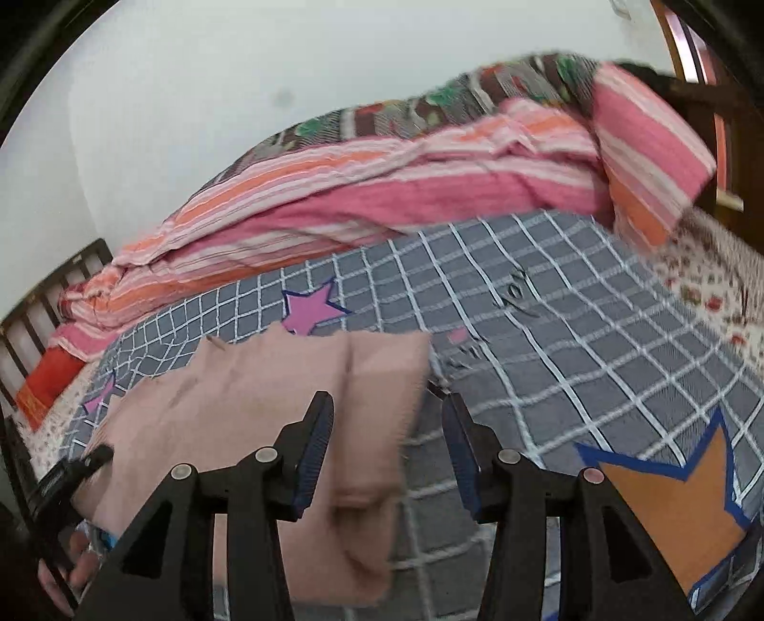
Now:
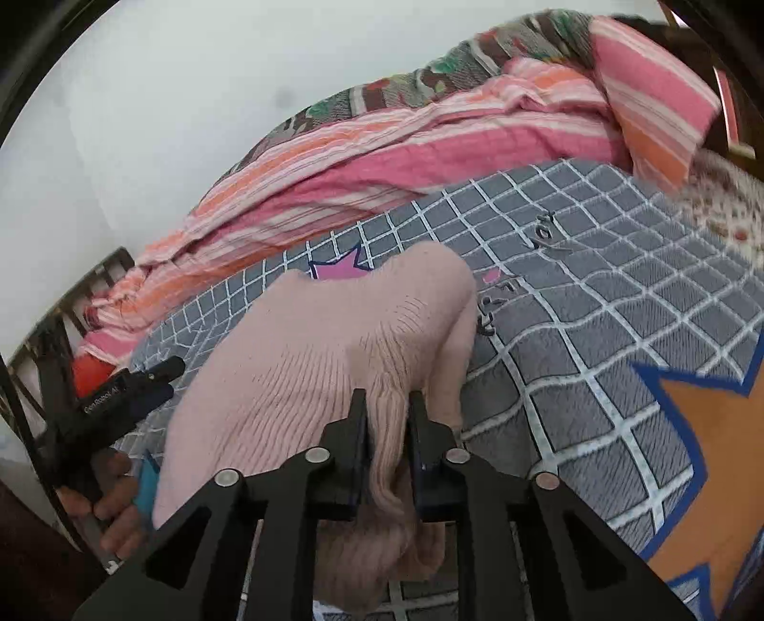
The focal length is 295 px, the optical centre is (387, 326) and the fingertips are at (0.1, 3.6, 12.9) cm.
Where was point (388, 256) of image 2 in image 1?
[359, 298]
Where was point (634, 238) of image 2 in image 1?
[603, 304]
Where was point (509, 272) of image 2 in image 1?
[475, 333]
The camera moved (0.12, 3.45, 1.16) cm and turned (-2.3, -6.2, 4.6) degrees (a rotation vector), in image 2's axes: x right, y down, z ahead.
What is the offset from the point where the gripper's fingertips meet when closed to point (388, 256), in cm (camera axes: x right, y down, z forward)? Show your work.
In image 1: (359, 298)
Lens distortion: small
Without the rotation = (359, 298) rotated by (2.3, 6.2, -4.6) degrees = (388, 287)
Shift in y = 287 - 256 = 31 px
Pixels from centre = 287 - 326 = -39 px
Depth = (focal length × move down - pixels from centre × move ahead) / shift = (295 × 3.45 - (-39) × 1.16) / 31 = (1017.75 - (-45.24)) / 31 = 1062.99 / 31 = 34.3 cm
Right of the camera = (x - centre x) × depth / focal length = (388 - 387) × 34.3 / 295 = 0.1 cm
Down from the camera = (y - centre y) × depth / focal length = (256 - 326) × 34.3 / 295 = -8.1 cm
From the fingertips = (right, down, depth) - fingertips = (0.1, -8.1, 34.3) - (0.1, 3.6, 12.9) = (0.0, -11.7, 21.4) cm
Would closing now pinch that exact spot? no
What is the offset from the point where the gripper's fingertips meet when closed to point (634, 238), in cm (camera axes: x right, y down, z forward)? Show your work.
In image 1: (603, 304)
Lens distortion: too large to triangulate
Depth by eye ≈ 19.6 cm
Right of the camera ≈ 23.3 cm
Down from the camera ≈ -8.3 cm
From the fingertips = (right, down, depth) - fingertips = (23.3, -8.3, 19.6) - (0.1, 3.6, 12.9) = (23.2, -11.9, 6.7) cm
Would closing now pinch that exact spot? no
